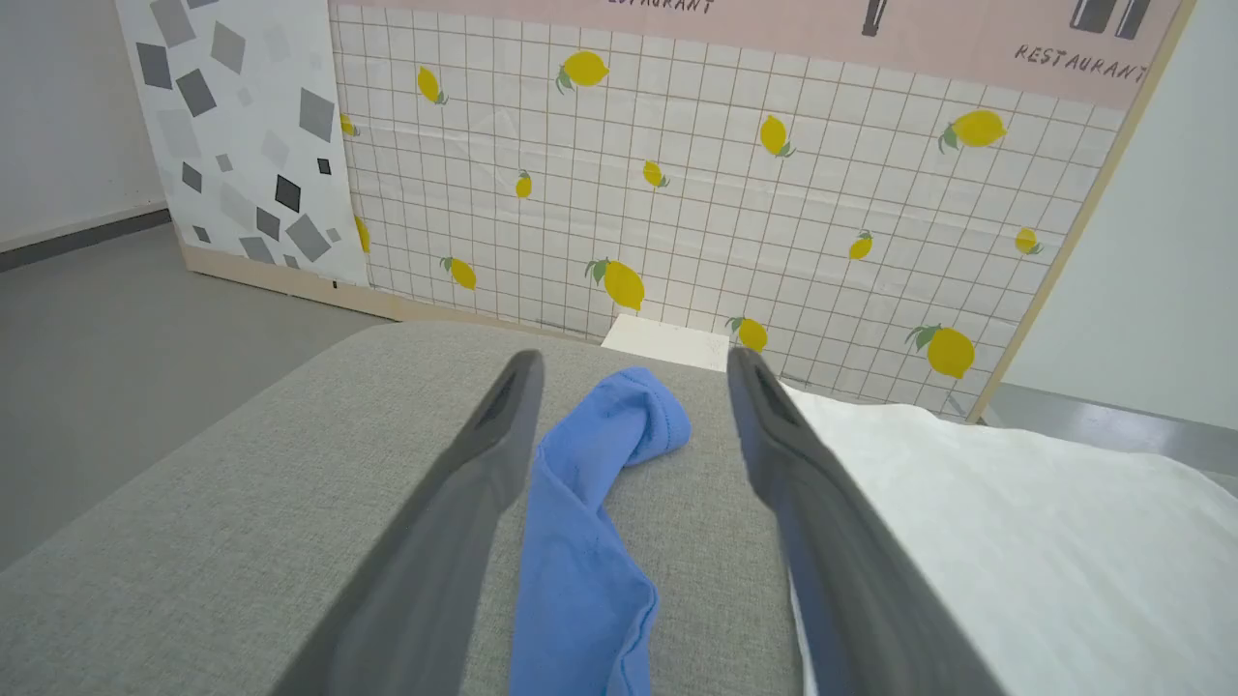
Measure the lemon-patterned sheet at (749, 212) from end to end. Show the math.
Actual size ≈ 125.2 cm
Edges: (345, 139), (1047, 266)
Size in pixels = √((1047 - 345)² + (266 - 139)²) = 713 px
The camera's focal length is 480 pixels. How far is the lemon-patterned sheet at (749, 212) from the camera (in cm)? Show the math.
Depth = focal length × actual size / size in pixels = 480 × 125.2 / 713 = 84.3 cm
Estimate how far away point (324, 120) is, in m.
0.914
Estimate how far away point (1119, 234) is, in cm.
83.3
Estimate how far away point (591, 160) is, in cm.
83.0
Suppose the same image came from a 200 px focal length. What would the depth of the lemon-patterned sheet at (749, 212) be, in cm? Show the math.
Depth = focal length × actual size / size in pixels = 200 × 125.2 / 713 = 35.1 cm
